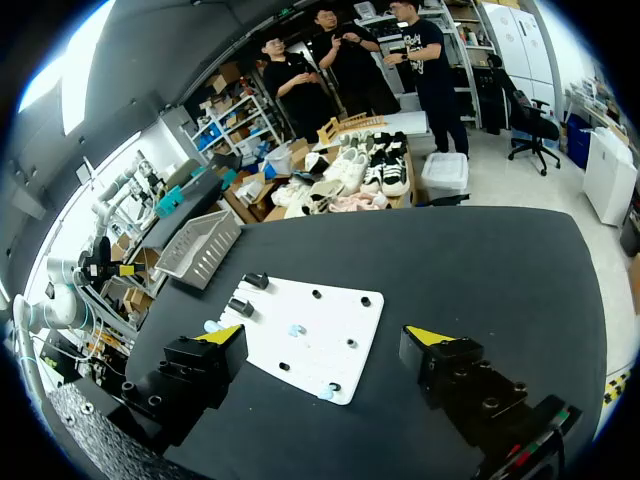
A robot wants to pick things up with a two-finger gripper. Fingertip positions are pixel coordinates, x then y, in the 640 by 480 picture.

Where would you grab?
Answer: [[328, 408], [335, 375]]

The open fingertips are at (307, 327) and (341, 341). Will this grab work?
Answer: No

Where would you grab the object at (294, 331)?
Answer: [[293, 342], [303, 320]]

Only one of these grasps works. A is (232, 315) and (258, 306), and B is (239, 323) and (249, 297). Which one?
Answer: B

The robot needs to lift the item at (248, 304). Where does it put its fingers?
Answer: [[233, 322], [256, 298]]

